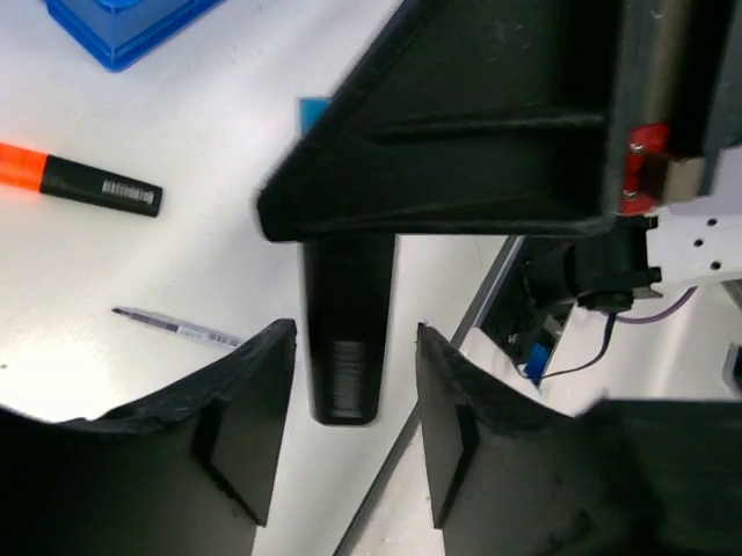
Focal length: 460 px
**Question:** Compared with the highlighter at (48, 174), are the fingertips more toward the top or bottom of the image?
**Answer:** The fingertips are closer to the bottom edge than the highlighter at (48, 174).

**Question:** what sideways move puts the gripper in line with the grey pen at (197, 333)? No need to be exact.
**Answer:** Best guess: 13 centimetres to the left.

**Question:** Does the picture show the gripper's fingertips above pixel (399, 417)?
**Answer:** Yes.

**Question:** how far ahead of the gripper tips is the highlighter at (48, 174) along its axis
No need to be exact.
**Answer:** Around 16 centimetres to go.

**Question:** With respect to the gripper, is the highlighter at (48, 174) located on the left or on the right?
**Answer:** Left, that's it.

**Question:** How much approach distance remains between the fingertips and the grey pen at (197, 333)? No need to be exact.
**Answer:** About 11 centimetres, forward only.

